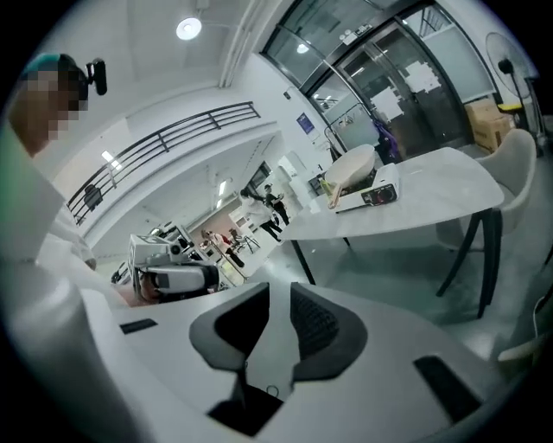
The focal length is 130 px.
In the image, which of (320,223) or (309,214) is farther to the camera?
(309,214)

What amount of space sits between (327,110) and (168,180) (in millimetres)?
3512

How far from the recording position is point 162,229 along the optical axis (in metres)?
1.874

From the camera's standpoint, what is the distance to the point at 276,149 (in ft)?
11.886

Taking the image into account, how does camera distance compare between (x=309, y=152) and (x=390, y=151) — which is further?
(x=309, y=152)

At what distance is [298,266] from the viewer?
1787 millimetres

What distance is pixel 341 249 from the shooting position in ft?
4.853

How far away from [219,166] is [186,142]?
4.042 ft

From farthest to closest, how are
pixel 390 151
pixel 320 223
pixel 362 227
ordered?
pixel 390 151, pixel 320 223, pixel 362 227

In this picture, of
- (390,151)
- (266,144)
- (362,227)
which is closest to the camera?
(362,227)

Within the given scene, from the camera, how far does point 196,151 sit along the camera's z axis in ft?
7.052

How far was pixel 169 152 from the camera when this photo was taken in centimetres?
186.6

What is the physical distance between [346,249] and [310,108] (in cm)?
290.2

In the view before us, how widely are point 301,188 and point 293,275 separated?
2355 mm

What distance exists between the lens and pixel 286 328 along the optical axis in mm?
1025

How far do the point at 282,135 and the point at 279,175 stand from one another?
1103mm

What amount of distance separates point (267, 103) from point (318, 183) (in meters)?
2.553

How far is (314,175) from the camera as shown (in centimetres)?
326.0

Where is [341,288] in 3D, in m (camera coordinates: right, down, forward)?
(0.572, 0.608, 1.032)

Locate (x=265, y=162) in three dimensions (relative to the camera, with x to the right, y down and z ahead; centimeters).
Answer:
(-42.7, -203.4, 429.0)

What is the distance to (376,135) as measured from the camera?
183.2 cm

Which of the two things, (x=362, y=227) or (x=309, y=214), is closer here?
(x=362, y=227)

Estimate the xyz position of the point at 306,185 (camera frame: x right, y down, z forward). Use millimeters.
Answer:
(728, -911, 3262)
